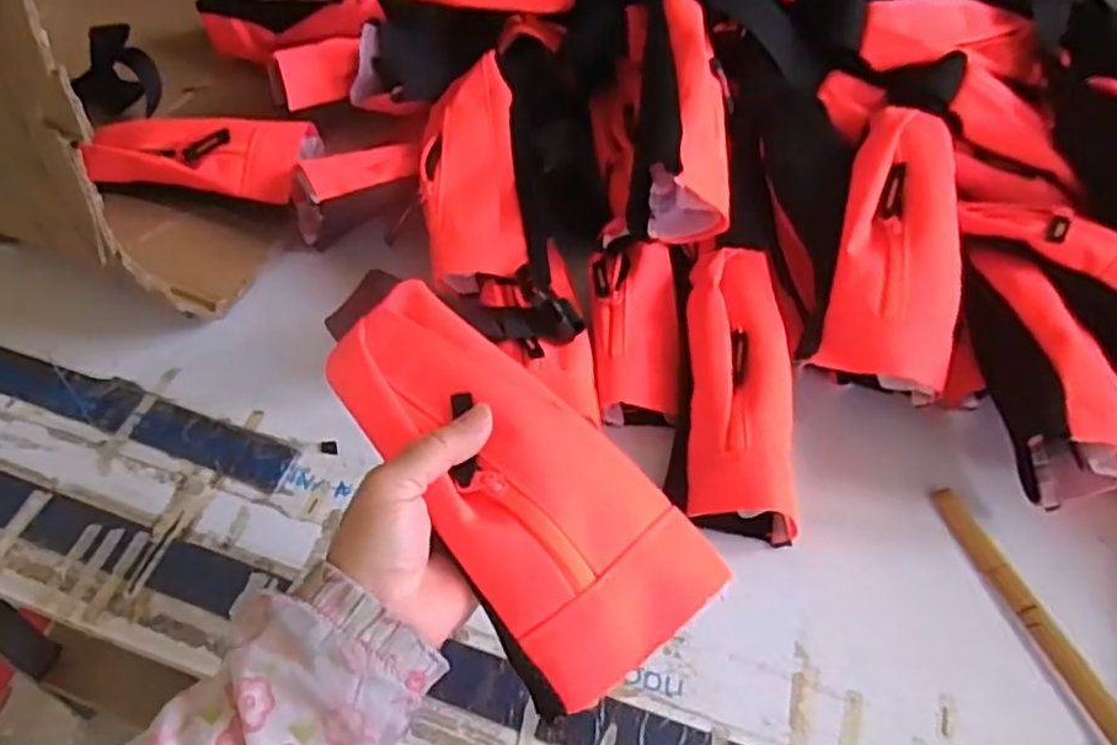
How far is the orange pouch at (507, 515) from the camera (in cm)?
38.4
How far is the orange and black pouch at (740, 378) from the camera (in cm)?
57.6
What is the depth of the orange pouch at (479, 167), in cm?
64.2
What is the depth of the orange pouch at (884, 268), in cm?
56.9
